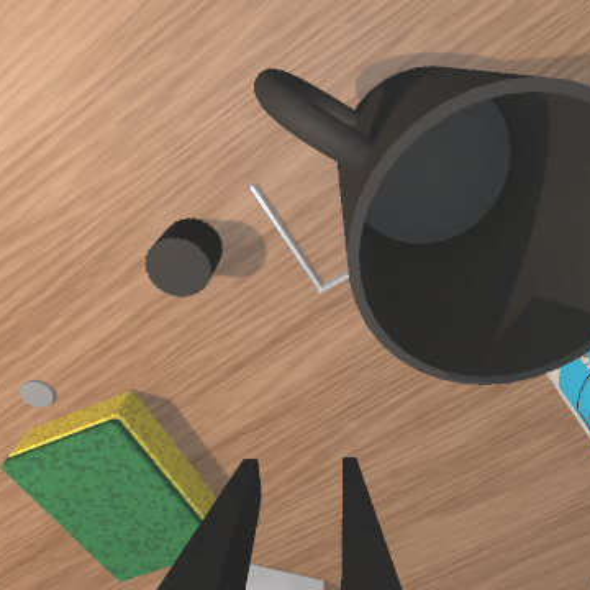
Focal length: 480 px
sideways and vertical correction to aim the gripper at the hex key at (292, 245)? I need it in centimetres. left: 1.8 centimetres, then up: 0.4 centimetres
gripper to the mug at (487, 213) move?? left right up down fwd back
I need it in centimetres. right: 7.7 centimetres, then up: 2.0 centimetres, then forward: 15.4 centimetres
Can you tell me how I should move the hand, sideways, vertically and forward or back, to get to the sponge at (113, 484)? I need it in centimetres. left: 12.2 centimetres, then down: 12.9 centimetres, then forward: 13.6 centimetres
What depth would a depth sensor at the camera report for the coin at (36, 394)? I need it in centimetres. 27.2 centimetres
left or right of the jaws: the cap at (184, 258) left
